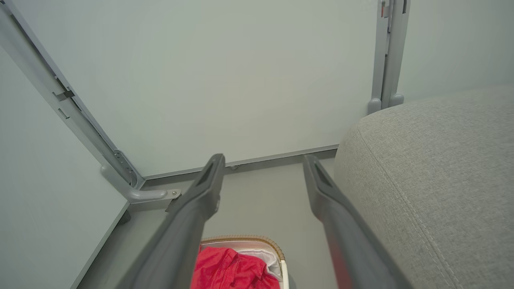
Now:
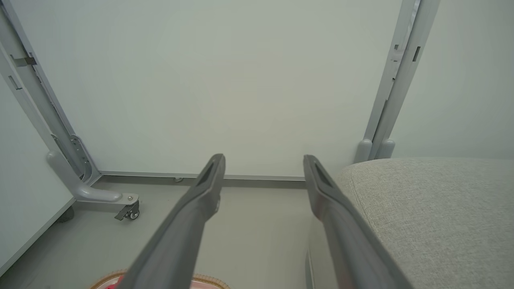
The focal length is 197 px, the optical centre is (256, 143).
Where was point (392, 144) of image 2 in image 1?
[401, 98]
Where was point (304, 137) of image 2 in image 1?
[315, 108]
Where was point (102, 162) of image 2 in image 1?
[144, 169]
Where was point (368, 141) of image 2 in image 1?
[377, 100]
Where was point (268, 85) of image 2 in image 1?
[271, 68]
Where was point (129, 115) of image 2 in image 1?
[158, 122]
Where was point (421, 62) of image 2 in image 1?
[411, 13]
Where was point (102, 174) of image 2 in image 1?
[145, 179]
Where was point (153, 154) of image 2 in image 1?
[184, 152]
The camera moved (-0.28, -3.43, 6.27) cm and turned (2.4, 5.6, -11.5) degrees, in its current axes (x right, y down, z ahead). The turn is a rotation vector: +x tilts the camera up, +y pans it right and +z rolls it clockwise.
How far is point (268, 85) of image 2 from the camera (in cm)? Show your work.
Same point in image 1: (271, 68)
Lens distortion: small
Without the rotation = (271, 68) rotated by (-2.4, -5.6, 11.5) degrees = (265, 80)
Parallax in y = 80 - 85 = -5 px, too small to triangulate
Depth by eye ~ 53.8 cm
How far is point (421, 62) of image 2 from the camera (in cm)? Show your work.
Same point in image 1: (411, 13)
Lens distortion: too large to triangulate
Depth by eye ~ 48.1 cm
